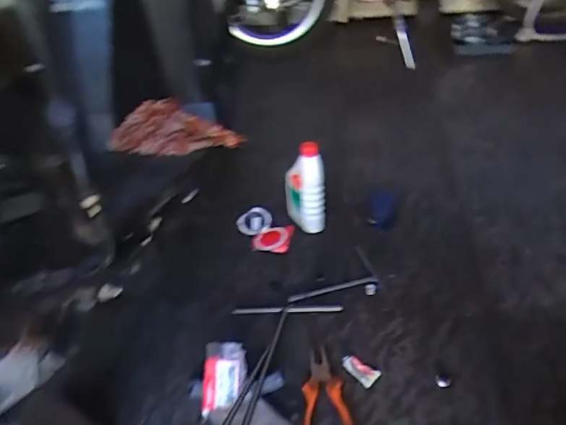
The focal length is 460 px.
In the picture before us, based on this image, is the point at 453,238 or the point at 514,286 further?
the point at 453,238

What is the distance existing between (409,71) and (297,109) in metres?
0.452

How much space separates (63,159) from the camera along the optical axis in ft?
1.359

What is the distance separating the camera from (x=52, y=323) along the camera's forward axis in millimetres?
468

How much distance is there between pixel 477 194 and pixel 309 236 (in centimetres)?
40.1

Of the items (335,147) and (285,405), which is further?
(335,147)

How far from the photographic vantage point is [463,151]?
1.215 meters

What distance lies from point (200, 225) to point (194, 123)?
1.060 ft

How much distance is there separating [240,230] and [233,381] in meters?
0.383

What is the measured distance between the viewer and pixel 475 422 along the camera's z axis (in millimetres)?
613

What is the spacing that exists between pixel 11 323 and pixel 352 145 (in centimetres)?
113.2

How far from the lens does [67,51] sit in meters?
0.745

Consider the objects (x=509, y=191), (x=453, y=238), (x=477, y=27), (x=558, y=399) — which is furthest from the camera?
(x=477, y=27)

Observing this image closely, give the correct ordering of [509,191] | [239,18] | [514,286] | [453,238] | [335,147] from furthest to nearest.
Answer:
1. [239,18]
2. [335,147]
3. [509,191]
4. [453,238]
5. [514,286]

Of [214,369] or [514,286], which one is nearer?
[214,369]

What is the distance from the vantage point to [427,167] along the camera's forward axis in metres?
1.153

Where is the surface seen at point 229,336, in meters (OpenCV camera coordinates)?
(-0.091, 0.211, 0.775)

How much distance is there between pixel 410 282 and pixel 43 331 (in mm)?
597

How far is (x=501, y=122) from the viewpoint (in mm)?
1356

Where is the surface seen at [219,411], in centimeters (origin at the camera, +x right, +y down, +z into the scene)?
(-9.0, 28.1, 64.4)

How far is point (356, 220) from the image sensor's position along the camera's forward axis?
973 millimetres

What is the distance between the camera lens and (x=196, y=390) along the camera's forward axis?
0.655 metres

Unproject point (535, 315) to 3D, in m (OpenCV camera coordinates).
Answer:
(0.413, 0.168, 0.748)
